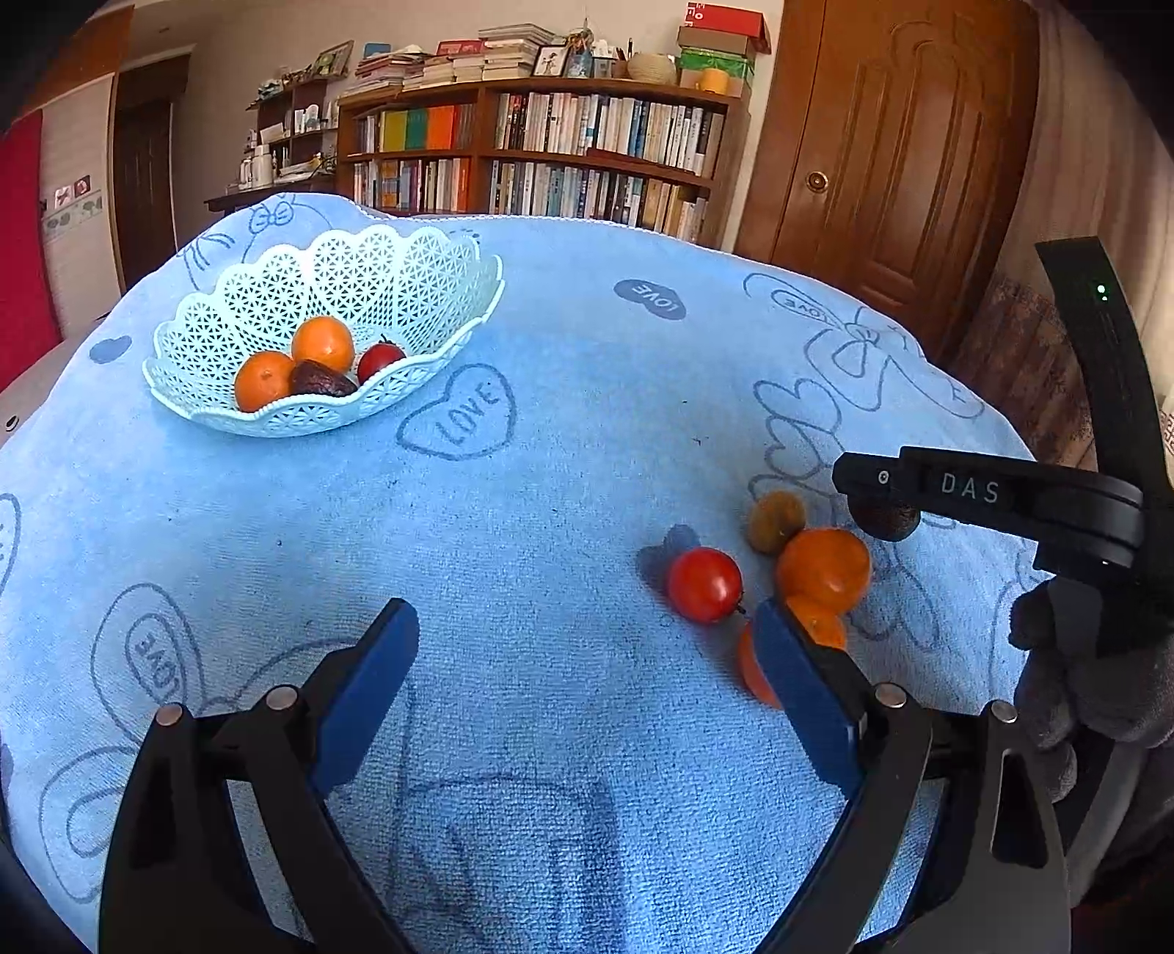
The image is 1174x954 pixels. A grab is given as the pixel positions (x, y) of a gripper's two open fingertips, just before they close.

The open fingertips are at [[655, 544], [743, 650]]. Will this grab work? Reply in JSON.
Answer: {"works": false, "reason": "blocked"}

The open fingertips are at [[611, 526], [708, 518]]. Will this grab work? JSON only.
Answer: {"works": false, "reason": "misses"}

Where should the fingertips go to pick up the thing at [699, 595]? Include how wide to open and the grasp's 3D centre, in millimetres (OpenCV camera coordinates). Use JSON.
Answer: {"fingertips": [[631, 612], [754, 580]], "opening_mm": 54, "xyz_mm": [42, 42, 159]}

